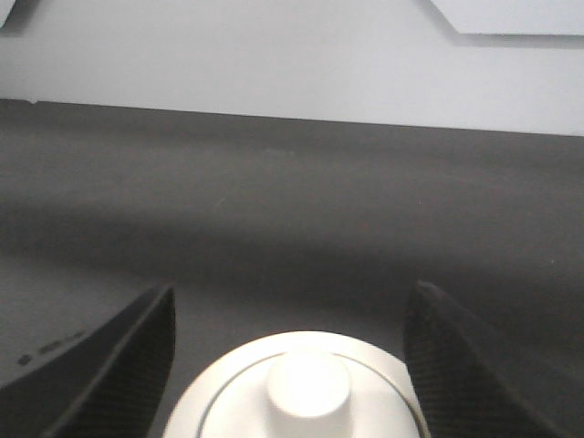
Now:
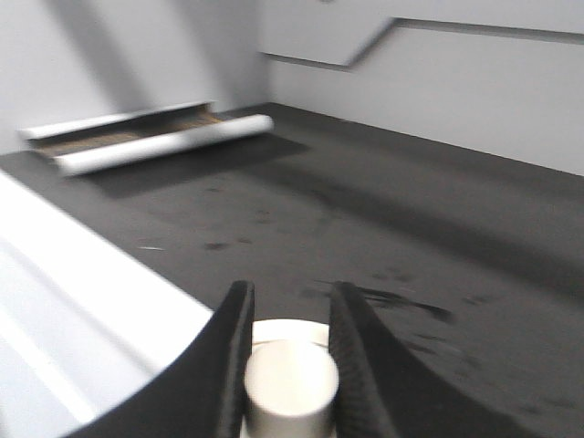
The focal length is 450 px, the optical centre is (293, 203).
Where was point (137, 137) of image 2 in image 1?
out of view
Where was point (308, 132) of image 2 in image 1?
out of view
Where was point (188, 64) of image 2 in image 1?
out of view
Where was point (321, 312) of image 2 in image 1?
out of view
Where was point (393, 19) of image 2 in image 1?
out of view
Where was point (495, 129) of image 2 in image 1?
[205, 81]
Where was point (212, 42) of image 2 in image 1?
out of view
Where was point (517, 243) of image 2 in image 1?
[191, 221]
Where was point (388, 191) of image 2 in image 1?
[38, 185]
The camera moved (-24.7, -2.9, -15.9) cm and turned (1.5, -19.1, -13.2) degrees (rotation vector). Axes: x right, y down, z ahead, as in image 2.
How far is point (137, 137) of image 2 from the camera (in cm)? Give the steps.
Match in image 1: out of view, so can't triangulate
Estimated depth: about 89.7 cm
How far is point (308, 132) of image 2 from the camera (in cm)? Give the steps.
Match in image 1: out of view, so can't triangulate
Estimated depth: about 101.2 cm
